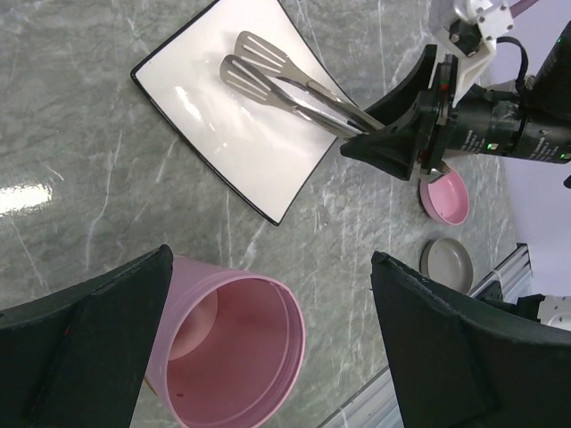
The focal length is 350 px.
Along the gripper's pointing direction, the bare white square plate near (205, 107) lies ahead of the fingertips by nine inches.
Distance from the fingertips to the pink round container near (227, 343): nine inches.
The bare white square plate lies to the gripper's left.
